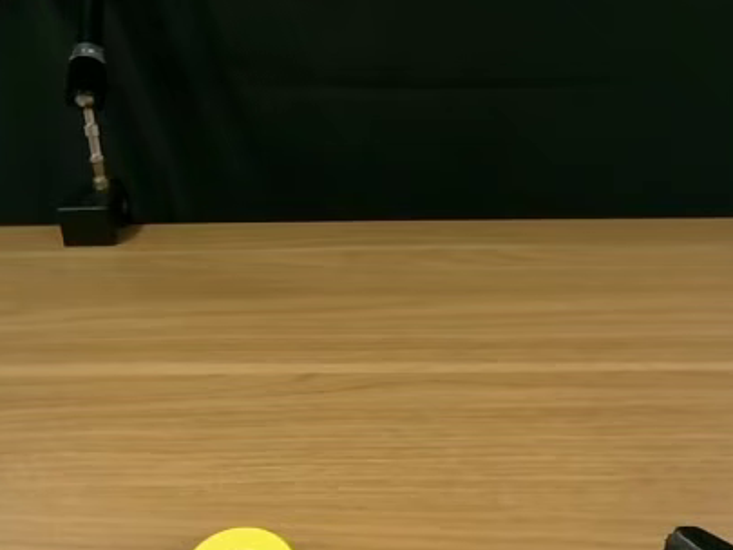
1. For this image, determine the depth of the spot at pixel column 625, row 458. Use a full sentence.
The camera sees the spot at pixel column 625, row 458 at a depth of 0.353 metres.
2. Measure the straight-line distance from the spot at pixel column 618, row 507 to the spot at pixel column 637, row 76. Use a full sentence.
The straight-line distance between the spot at pixel column 618, row 507 and the spot at pixel column 637, row 76 is 0.488 metres.
3. How far back from the lens is the spot at pixel column 491, row 2? Use a full sentence.
The camera sees the spot at pixel column 491, row 2 at a depth of 0.662 metres.
4. Which is farther out, the spot at pixel column 547, row 505 or the spot at pixel column 637, row 76? Use a full sentence.
When the spot at pixel column 547, row 505 and the spot at pixel column 637, row 76 are compared by camera distance, the farther is the spot at pixel column 637, row 76.
5. does the camera sit more than 2 metres from the spot at pixel column 701, row 221
Yes or no?
no
6. From where this photo was taken, how far away is the spot at pixel column 35, row 118? Use a full sentence.
By my estimate, the spot at pixel column 35, row 118 is 0.698 metres from the camera.
